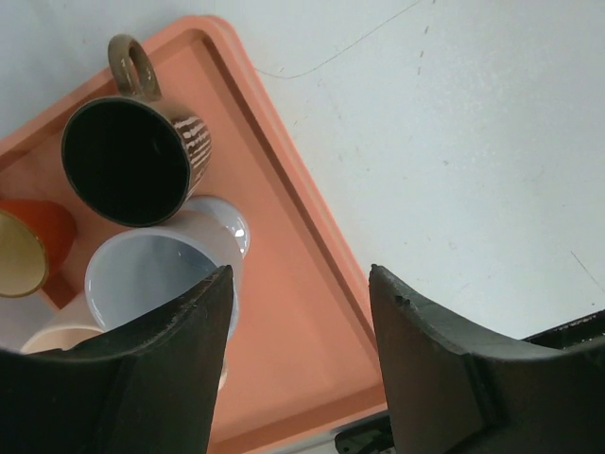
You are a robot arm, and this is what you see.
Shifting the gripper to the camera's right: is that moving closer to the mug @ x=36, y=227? no
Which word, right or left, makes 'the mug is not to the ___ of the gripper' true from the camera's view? right
